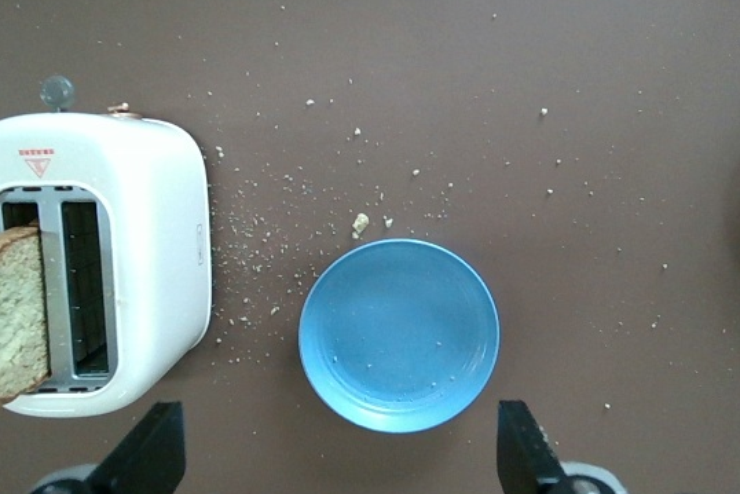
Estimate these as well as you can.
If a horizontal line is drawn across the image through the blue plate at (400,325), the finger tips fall below it.
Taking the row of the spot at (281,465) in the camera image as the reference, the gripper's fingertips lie above it.
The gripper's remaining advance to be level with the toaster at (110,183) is 0.21m.
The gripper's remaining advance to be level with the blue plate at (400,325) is 0.37m.
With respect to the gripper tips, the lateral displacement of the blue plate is 0.04m to the right.
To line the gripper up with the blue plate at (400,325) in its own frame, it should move 0.04m to the right and 0.09m down.
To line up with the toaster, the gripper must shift left.
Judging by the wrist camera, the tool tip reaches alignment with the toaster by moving up.
